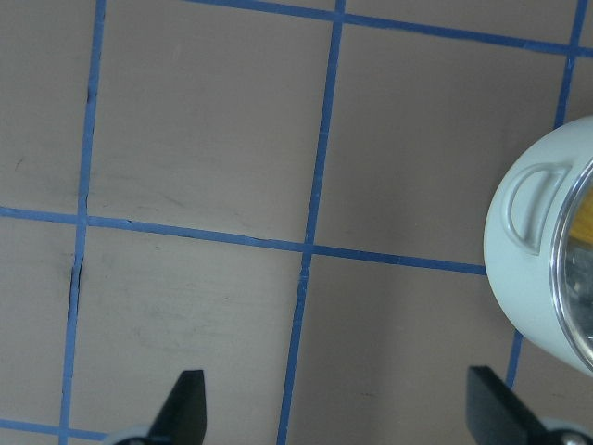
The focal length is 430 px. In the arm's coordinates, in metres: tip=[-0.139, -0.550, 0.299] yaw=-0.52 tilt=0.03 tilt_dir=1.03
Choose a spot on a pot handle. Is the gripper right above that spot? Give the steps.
Pot handle: at (535, 209)
Going straight down, the gripper lands at: (310, 255)
Gap right in the picture ~ 0.183 m
Gap up in the picture ~ 0.052 m
Picture right, in the arm's axes = (cos(yaw), sin(yaw)) = (cos(-0.52), sin(-0.52)) = (0.868, -0.497)
Picture up, in the arm's axes = (-sin(yaw), cos(yaw)) = (0.497, 0.868)
Move = gap right * picture right + gap up * picture up = 0.183 * (0.868, -0.497) + 0.052 * (0.497, 0.868) = (0.185, -0.046) m
New position = tip + move = (-0.139, -0.550) + (0.185, -0.046) = (0.046, -0.596) m
Length of the move = sqrt(0.185**2 + (-0.046)**2) = 0.191 m
Lined up (within 0.02 m)? 0.191 >= 0.02, so no
